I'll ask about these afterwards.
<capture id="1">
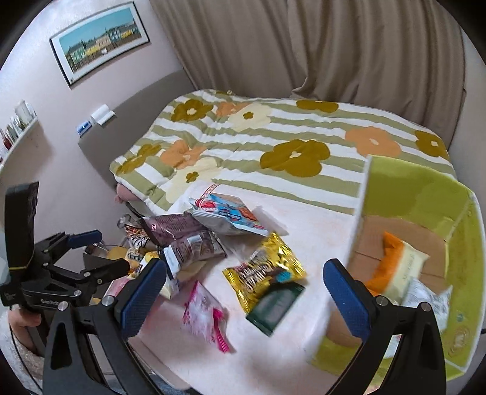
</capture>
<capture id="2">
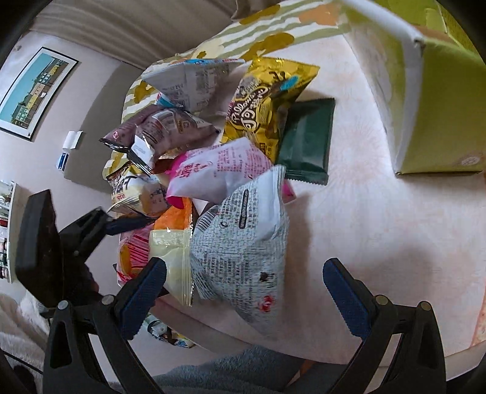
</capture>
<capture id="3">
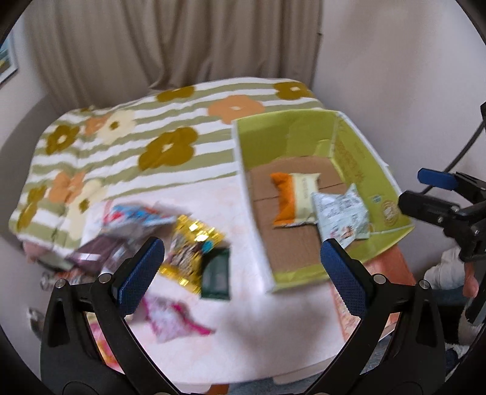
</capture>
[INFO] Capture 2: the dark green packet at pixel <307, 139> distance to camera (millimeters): 155
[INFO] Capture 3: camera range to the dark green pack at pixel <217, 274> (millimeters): 297
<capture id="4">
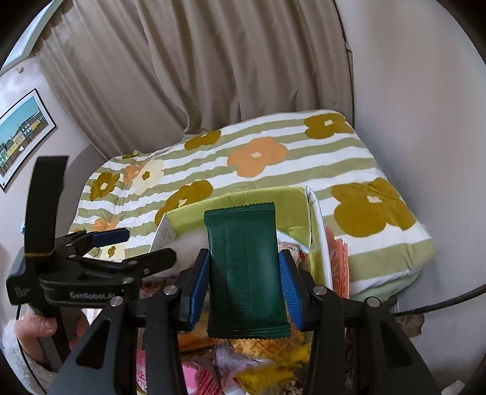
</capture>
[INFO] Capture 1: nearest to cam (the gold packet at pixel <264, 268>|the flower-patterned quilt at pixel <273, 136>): gold packet
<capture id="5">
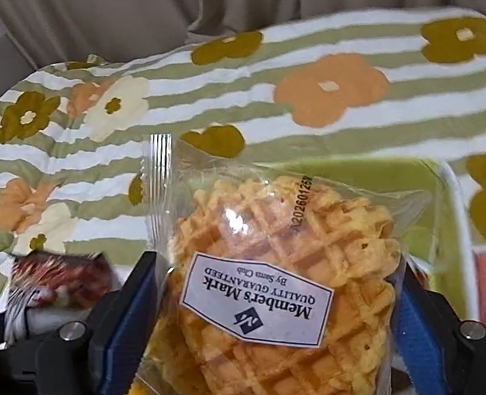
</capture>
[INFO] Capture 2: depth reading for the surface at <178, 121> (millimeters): 201
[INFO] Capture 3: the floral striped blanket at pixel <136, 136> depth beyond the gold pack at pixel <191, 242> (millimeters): 543
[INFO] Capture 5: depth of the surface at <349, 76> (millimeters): 838
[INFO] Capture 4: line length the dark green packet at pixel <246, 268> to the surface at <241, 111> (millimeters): 1290
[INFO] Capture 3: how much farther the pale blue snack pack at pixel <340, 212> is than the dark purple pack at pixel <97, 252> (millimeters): 73
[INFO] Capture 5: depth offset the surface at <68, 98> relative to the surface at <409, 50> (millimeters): 480
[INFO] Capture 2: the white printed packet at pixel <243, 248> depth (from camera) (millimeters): 115
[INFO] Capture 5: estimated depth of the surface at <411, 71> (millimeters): 768
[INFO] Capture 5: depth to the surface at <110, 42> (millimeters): 1510
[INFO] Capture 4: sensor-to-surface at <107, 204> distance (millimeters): 1001
